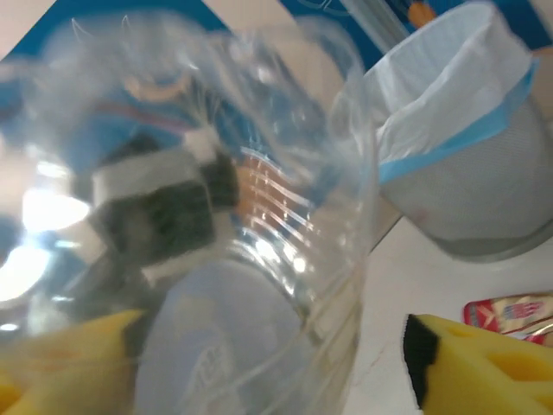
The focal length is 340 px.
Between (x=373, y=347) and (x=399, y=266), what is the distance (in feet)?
0.517

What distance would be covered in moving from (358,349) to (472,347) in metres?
0.546

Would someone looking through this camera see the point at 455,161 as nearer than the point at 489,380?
No

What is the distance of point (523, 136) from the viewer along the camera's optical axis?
39.1cm

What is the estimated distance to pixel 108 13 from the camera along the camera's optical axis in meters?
0.548

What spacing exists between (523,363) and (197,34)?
66.5cm

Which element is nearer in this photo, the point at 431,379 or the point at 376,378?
the point at 431,379

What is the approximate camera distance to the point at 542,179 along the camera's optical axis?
420 millimetres

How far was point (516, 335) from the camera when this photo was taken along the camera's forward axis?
13.60 inches

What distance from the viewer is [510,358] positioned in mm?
71

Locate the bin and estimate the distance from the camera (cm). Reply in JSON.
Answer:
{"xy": [484, 173], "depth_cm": 39.6}

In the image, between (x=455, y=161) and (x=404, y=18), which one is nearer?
(x=455, y=161)

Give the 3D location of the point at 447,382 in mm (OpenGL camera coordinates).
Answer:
(40, -41, -78)

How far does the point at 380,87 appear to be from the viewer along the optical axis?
1.875ft

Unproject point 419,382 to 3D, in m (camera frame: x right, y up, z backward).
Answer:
(0.039, -0.048, -0.092)

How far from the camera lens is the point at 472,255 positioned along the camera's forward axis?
1.644 feet

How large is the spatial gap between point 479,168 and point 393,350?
295mm

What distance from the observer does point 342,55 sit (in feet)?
2.297
